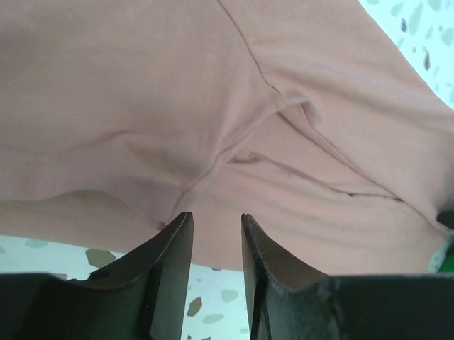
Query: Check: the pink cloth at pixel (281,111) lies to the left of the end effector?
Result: nope
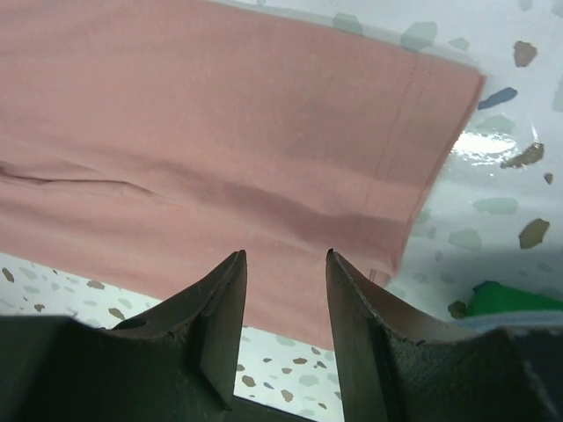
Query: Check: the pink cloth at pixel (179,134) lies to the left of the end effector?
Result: yep
